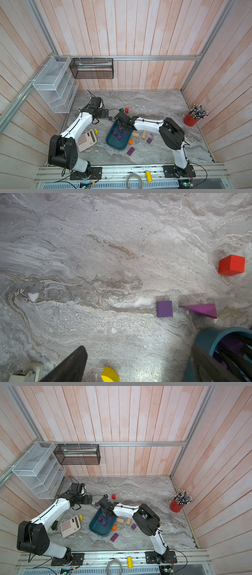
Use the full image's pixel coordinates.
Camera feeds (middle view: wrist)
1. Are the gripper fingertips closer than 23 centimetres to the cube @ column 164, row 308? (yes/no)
yes
